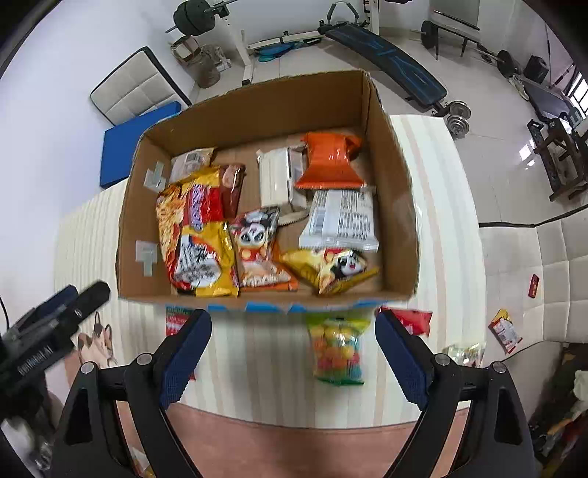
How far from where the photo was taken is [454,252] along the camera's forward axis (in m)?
0.237

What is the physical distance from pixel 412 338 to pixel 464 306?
22.9cm

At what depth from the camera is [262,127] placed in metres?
0.286

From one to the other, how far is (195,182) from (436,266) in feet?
1.079

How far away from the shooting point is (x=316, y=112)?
0.258 m

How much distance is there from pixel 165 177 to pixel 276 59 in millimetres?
1637

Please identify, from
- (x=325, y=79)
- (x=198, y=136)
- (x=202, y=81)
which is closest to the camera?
(x=325, y=79)

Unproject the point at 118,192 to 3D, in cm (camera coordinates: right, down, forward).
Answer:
(-40.4, -13.2, 39.8)

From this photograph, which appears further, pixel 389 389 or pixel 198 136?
pixel 198 136

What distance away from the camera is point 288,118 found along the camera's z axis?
0.271m

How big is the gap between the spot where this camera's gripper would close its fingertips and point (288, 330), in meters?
0.156

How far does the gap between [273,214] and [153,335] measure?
29.4 centimetres

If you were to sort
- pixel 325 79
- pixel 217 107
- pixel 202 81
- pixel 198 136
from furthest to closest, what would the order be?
pixel 202 81, pixel 198 136, pixel 217 107, pixel 325 79

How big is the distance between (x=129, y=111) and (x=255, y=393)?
1154 millimetres

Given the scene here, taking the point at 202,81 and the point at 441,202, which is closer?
the point at 441,202

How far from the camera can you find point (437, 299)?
0.235m

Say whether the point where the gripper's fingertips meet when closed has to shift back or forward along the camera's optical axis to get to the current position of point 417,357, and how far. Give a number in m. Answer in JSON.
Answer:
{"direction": "back", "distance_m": 0.061}

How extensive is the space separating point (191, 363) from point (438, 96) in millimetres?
1483

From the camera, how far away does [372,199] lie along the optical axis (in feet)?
0.777

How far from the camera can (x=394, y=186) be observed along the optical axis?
0.622 ft

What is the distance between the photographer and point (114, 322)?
0.344 m

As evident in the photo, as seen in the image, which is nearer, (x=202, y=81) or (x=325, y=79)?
(x=325, y=79)

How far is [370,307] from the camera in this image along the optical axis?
0.254m

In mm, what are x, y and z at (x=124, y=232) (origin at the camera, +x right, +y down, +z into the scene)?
(-221, -22, 236)

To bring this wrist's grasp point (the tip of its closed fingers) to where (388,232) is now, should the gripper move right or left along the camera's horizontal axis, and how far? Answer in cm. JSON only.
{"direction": "right", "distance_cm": 9.9}

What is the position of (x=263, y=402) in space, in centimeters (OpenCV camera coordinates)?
(-4.1, 21.3, 26.1)

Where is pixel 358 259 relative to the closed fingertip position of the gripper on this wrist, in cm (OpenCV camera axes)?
(6.5, -2.6, 9.3)
